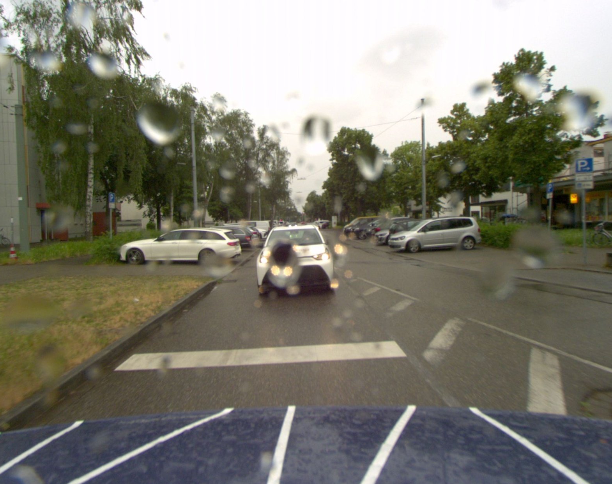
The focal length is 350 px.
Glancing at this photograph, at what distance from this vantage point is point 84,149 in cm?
1778

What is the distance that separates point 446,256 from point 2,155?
27.9 meters

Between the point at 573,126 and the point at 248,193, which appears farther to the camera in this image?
the point at 248,193

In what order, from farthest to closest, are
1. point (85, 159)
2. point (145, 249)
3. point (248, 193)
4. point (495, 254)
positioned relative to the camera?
point (248, 193) > point (85, 159) > point (495, 254) > point (145, 249)

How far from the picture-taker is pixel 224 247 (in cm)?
1404

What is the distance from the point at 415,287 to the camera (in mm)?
9047

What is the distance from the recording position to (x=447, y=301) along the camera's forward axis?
730cm

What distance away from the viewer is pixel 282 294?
8388 mm

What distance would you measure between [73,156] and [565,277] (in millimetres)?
20362

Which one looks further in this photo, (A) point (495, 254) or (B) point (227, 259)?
(A) point (495, 254)

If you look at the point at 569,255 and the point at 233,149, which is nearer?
the point at 569,255

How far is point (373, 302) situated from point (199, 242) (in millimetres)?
8835

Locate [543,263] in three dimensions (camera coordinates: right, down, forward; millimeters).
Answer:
(7923, 694, 12215)

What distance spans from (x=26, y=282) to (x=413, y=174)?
37.0 meters

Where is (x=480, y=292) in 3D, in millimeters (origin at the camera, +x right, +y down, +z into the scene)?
(4065, 1155, 8485)

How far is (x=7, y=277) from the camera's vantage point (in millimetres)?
11208

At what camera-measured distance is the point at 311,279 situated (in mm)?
7330

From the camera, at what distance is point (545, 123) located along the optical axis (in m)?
19.1

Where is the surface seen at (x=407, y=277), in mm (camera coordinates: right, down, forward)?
(2997, 1029, 10686)

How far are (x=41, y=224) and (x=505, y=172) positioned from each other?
33.5 meters

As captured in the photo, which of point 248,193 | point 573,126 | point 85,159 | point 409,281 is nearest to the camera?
point 409,281

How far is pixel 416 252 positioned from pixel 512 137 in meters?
11.1

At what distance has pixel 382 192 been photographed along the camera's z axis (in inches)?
2009
